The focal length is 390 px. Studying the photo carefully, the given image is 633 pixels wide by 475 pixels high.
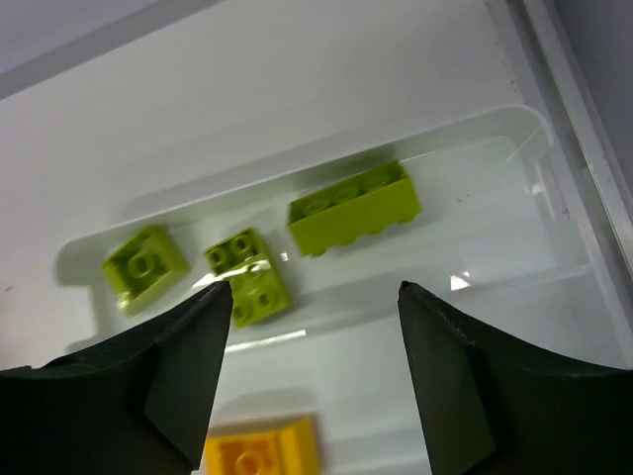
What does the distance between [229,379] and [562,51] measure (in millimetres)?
264

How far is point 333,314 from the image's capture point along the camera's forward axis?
215 millimetres

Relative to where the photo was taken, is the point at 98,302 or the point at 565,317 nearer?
the point at 565,317

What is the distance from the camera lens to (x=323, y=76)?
230 mm

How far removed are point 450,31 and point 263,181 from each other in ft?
0.446

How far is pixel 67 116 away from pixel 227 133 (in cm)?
12.1

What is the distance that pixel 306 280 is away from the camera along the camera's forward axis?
0.220m

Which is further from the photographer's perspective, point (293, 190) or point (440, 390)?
point (293, 190)

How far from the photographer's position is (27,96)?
0.904 ft

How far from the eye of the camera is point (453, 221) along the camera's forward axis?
8.12 inches

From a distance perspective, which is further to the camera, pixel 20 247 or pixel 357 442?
pixel 20 247

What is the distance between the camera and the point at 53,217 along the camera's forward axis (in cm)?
26.2

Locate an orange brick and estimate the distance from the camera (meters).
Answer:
(259, 450), 0.198 meters

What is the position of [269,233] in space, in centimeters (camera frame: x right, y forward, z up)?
(-2.5, 22.6, 0.2)

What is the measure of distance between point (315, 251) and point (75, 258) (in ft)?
0.467

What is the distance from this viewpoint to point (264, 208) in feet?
0.748

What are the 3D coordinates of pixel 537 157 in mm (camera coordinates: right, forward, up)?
(112, 192, 39)

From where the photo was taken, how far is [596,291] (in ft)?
0.613
